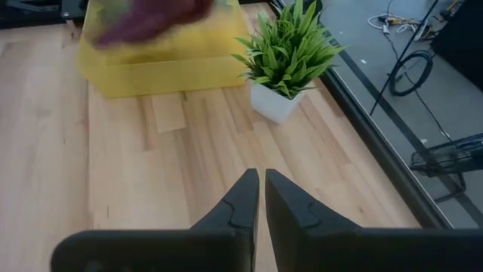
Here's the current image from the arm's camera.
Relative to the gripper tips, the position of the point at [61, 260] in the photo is lower.
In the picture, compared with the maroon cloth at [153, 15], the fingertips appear lower.
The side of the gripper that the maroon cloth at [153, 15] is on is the left.
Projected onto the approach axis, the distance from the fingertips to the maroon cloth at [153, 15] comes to 25.8 centimetres.
